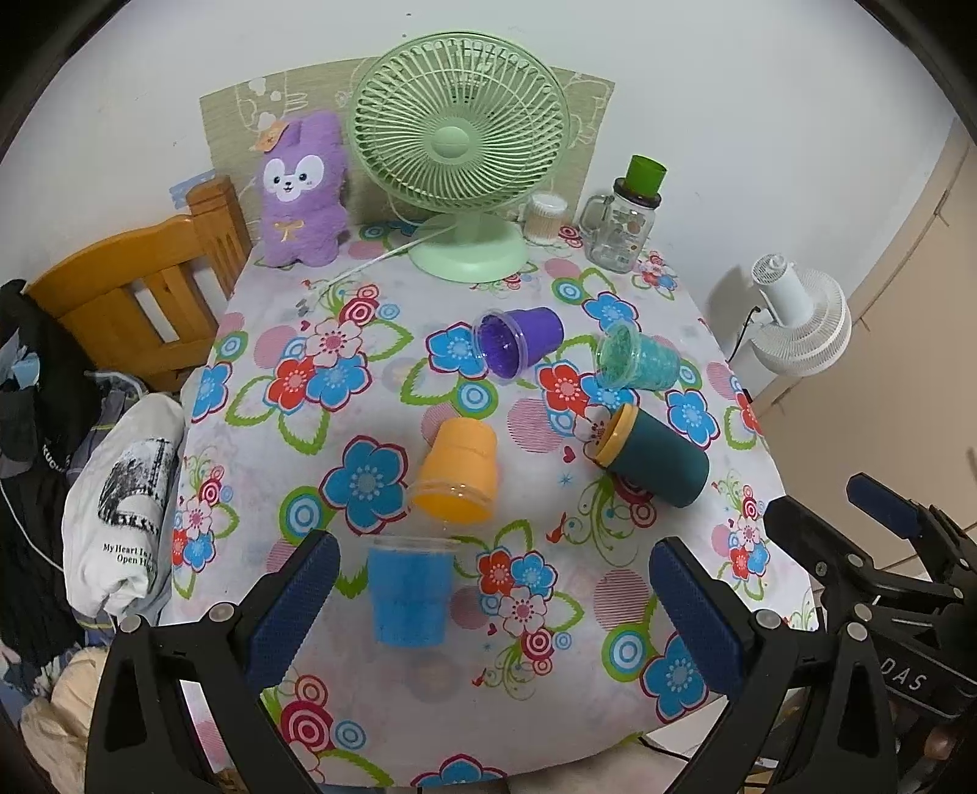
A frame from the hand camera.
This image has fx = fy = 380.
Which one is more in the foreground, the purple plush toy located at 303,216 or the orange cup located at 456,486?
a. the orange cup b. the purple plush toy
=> a.
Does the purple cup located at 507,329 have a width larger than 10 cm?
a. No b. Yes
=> a.
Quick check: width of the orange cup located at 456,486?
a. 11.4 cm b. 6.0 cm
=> b.
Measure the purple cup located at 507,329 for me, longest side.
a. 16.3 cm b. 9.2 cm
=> b.
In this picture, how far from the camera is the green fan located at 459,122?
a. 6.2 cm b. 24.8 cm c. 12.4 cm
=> b.
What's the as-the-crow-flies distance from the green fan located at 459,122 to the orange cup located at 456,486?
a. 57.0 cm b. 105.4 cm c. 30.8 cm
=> c.
